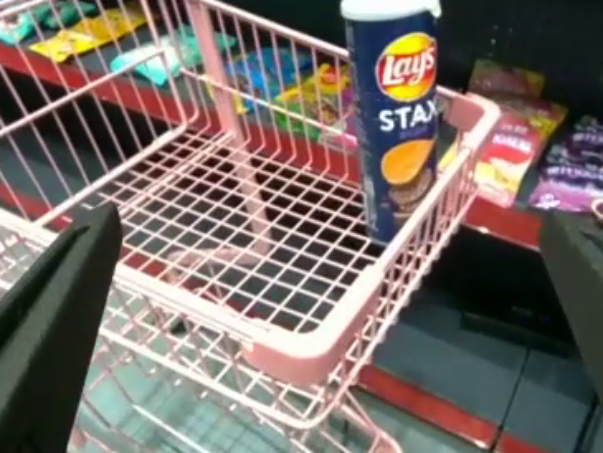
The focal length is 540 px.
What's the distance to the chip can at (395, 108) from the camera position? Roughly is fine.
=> ~0.41 metres
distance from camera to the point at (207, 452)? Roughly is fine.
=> ~0.94 metres
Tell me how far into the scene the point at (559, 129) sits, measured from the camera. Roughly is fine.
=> ~0.81 metres
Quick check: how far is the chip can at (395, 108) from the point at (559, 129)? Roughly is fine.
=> ~0.52 metres
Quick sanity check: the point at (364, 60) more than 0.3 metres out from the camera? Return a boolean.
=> true
